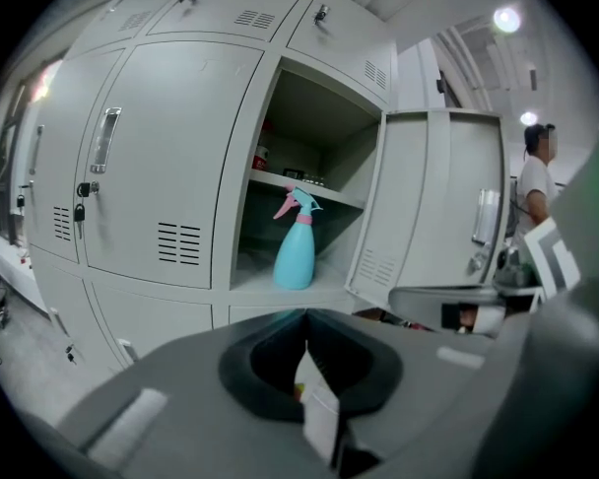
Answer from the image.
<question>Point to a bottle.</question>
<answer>x=299, y=244</answer>
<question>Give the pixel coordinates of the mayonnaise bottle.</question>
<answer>I don't see any mayonnaise bottle in this image.</answer>
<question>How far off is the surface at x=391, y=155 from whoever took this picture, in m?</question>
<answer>Roughly 0.255 meters</answer>
